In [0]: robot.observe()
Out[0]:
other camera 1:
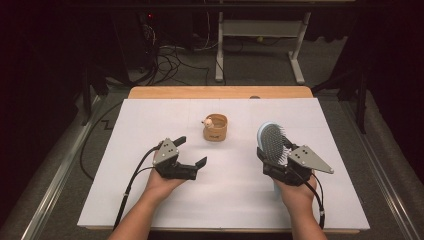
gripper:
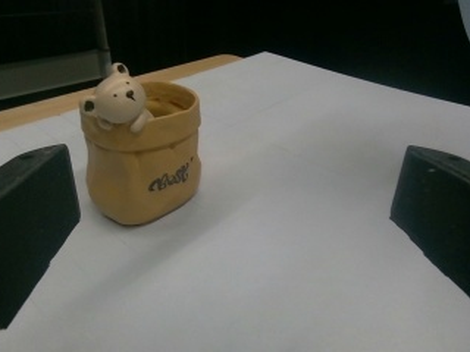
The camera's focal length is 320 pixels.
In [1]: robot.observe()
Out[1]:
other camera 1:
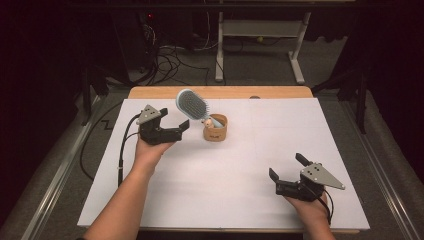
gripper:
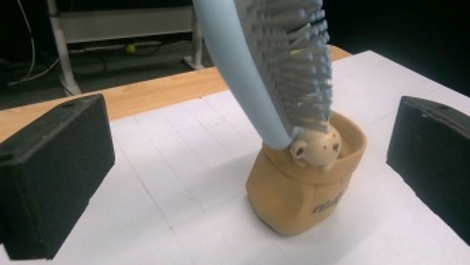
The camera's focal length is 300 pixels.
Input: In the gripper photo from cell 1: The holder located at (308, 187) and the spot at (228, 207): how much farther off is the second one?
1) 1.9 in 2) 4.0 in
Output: 1
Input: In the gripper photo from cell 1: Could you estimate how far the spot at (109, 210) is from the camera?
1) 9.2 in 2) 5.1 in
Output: 1
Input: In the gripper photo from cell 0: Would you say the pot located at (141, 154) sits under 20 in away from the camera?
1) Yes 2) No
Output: 1
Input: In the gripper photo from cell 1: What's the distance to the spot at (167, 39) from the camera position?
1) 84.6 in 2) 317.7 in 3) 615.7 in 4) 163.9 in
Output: 1
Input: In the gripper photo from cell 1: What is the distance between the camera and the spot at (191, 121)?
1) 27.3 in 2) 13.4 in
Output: 2
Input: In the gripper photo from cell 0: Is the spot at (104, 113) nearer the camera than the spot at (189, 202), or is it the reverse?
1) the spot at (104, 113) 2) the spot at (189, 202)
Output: 1
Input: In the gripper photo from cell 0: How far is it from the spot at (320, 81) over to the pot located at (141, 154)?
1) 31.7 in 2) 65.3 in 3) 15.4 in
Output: 3
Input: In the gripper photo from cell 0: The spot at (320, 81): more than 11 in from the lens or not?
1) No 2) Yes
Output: 2
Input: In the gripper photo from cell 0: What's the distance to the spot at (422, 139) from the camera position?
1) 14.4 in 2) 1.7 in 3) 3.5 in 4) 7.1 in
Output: 1
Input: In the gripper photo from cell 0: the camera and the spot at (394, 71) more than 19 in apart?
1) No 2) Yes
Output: 2
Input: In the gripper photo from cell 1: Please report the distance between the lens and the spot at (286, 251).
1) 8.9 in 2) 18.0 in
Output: 1
